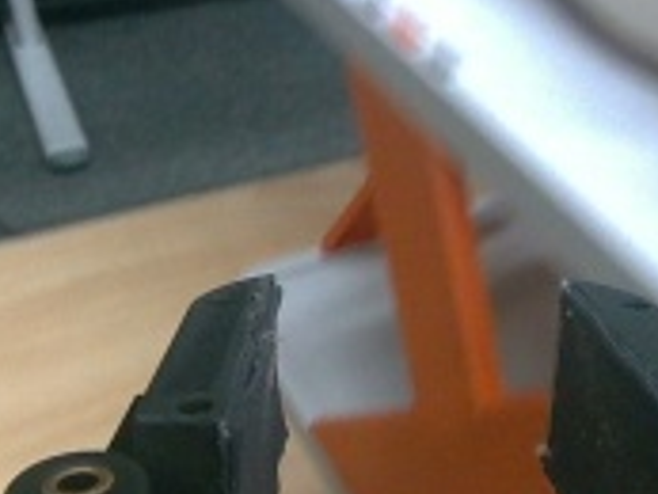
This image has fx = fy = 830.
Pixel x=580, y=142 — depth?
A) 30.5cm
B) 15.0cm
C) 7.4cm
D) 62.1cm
B) 15.0cm

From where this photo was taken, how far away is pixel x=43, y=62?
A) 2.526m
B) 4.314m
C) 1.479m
C) 1.479m

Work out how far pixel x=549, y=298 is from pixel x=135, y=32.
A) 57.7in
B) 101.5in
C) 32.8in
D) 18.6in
A) 57.7in

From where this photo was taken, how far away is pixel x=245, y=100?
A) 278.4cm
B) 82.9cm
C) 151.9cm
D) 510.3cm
C) 151.9cm

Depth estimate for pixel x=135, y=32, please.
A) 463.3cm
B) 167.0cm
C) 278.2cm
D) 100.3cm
B) 167.0cm

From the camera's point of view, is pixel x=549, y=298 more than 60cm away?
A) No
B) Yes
A) No

